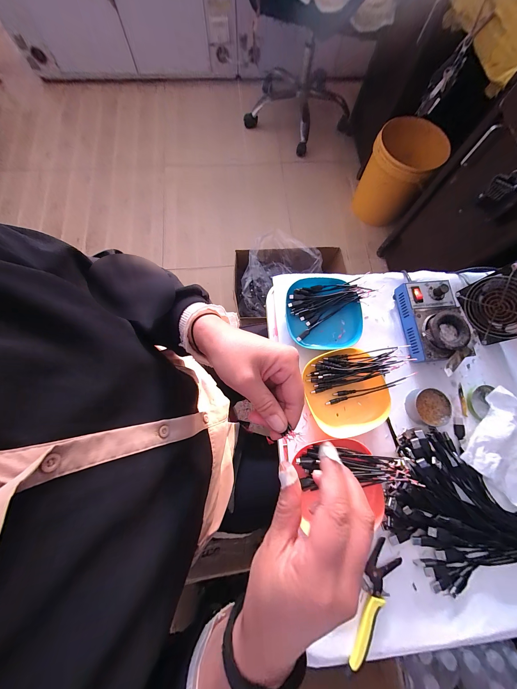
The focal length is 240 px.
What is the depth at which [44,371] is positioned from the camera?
0.177 metres

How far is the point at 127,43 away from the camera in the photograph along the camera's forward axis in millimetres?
1189

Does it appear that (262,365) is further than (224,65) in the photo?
No

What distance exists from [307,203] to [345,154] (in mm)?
332

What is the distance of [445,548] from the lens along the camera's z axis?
36.4cm

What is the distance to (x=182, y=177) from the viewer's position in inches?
46.64

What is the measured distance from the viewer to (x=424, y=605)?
352mm

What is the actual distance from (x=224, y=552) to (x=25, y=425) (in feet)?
1.930

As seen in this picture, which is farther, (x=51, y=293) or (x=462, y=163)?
(x=462, y=163)

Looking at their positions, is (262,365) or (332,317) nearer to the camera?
(262,365)

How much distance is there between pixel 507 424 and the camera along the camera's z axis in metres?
0.401

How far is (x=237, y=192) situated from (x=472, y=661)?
6.065ft

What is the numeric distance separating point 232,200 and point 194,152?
27.3cm

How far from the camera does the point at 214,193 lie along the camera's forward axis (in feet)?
4.063

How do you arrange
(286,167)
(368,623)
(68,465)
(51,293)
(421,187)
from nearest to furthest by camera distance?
(68,465) < (51,293) < (368,623) < (421,187) < (286,167)

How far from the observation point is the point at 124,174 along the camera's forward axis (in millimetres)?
1187

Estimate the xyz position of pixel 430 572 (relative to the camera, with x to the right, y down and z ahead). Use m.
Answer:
(0.264, 0.350, 0.363)

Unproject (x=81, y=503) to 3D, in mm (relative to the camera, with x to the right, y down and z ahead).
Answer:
(-125, 112, 166)

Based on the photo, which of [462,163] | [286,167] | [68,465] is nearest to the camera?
[68,465]

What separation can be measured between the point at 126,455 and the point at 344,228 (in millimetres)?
1372

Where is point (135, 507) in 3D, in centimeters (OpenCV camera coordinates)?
(-10.1, 13.5, 19.5)

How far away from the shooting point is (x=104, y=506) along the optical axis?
17.7 centimetres

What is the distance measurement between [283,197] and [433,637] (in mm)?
1551
